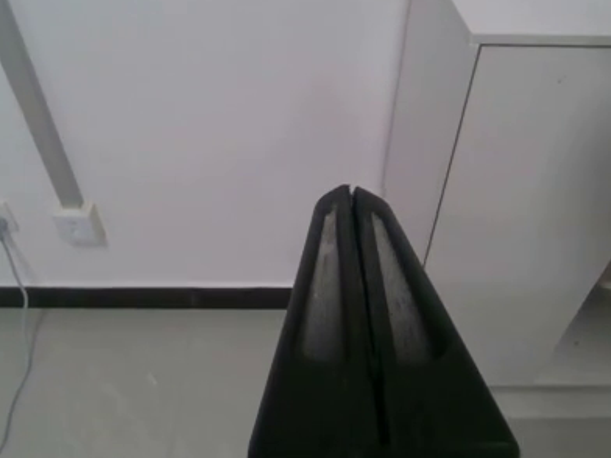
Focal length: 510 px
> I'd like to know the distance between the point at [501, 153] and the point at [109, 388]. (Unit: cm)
Just about 97.1 cm.
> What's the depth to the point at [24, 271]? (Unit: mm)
Roughly 1192 mm from the viewpoint.
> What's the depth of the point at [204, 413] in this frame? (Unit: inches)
43.4 in, roughly.
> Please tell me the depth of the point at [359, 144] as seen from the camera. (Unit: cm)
That's 95.1 cm.
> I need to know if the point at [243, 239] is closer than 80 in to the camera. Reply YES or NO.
YES
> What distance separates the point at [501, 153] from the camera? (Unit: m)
About 0.581 m.
